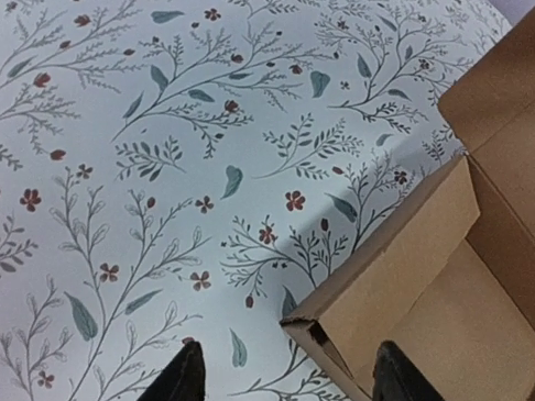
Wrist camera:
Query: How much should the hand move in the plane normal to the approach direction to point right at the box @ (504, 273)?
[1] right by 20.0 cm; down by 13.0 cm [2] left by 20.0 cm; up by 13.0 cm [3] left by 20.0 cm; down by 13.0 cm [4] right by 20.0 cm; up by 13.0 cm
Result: [1] right by 20.0 cm; down by 13.0 cm
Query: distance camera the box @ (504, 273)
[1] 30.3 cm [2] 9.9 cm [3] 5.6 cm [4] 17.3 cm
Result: [1] 30.3 cm
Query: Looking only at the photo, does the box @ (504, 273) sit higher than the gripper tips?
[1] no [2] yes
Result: [2] yes
